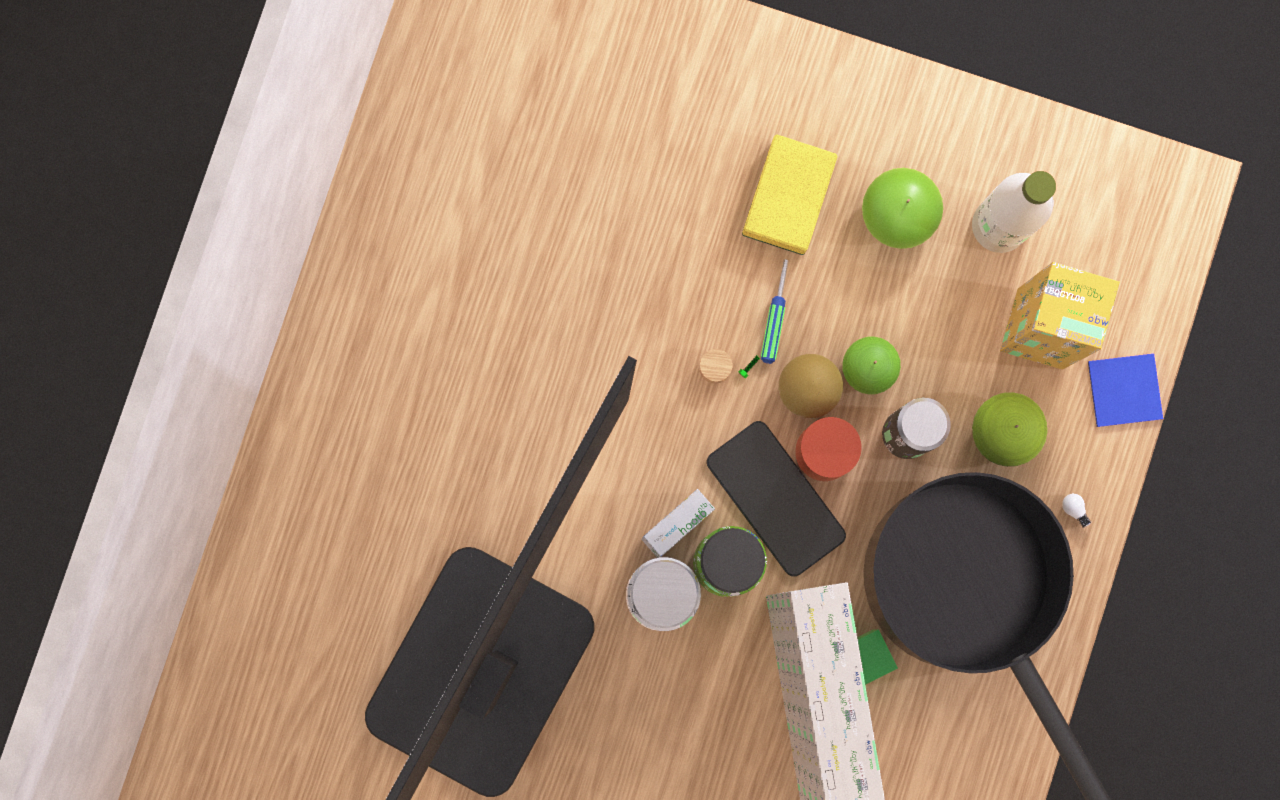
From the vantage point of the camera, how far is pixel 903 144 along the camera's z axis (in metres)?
2.612

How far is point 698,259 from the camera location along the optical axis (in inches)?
102.20

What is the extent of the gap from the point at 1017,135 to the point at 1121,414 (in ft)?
1.032

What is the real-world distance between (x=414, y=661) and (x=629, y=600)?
243 millimetres

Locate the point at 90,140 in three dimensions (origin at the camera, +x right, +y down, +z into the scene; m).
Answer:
(-0.766, -0.362, 3.446)

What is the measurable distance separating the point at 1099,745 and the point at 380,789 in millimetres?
1250

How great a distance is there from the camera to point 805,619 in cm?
226.4

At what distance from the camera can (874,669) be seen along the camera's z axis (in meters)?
2.518

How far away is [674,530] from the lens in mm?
2488

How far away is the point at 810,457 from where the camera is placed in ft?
8.239

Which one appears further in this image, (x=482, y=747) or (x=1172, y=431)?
(x=1172, y=431)

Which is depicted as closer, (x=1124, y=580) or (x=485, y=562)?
(x=485, y=562)

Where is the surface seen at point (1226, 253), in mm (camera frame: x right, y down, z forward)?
(823, -206, 3469)

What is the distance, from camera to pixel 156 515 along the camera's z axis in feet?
7.311

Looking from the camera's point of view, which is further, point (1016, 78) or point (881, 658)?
point (1016, 78)

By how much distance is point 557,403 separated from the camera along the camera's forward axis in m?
2.579

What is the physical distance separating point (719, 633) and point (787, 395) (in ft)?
0.845
